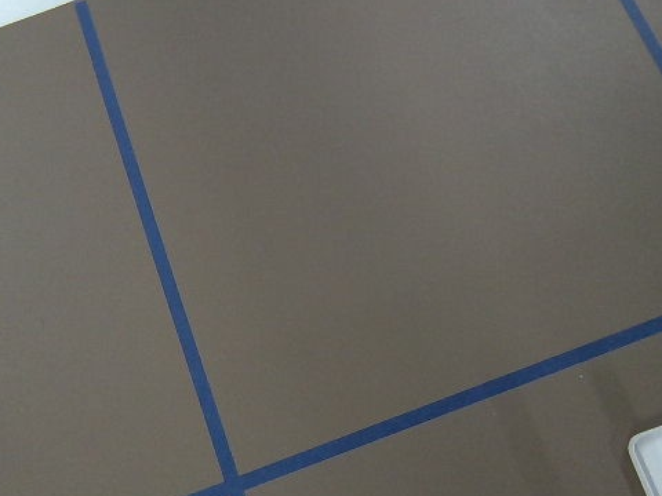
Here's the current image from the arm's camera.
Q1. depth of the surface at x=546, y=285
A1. 453 millimeters

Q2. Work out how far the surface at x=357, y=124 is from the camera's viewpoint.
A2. 490 millimeters

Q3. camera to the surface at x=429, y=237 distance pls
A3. 464 millimeters

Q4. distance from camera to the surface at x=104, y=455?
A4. 426 millimeters

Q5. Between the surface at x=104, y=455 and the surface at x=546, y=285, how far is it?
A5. 327 millimeters

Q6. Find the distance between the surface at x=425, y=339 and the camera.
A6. 444 millimeters

